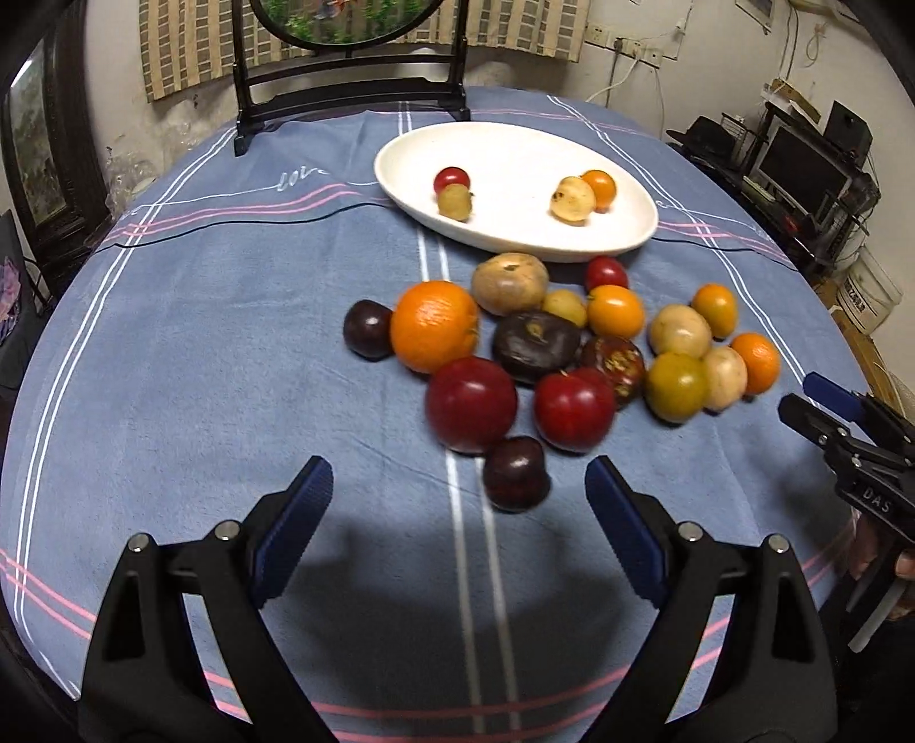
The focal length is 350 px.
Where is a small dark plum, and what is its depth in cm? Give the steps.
Position in the image: (368, 329)
Edges: (367, 299), (367, 360)
Apparent size = 360 − 299 = 61 px
Actual size ≈ 3.1 cm
Distance from the camera = focal length × actual size / apparent size = 350 × 3.1 / 61 = 17.8 cm
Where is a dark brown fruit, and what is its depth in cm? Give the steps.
Position in the image: (535, 346)
Edges: (495, 333), (574, 362)
Apparent size = √((574 − 495)² + (362 − 333)²) = 84 px
Actual size ≈ 4.3 cm
Distance from the camera = focal length × actual size / apparent size = 350 × 4.3 / 84 = 17.9 cm
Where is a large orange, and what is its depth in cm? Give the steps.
Position in the image: (435, 326)
Edges: (391, 345), (476, 303)
Apparent size = √((476 − 391)² + (345 − 303)²) = 95 px
Actual size ≈ 4.4 cm
Distance from the camera = focal length × actual size / apparent size = 350 × 4.4 / 95 = 16.2 cm
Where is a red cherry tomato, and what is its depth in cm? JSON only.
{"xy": [452, 179], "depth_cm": 25.0}
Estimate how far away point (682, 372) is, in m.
0.15
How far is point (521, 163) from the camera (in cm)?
33.5
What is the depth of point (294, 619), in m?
0.10
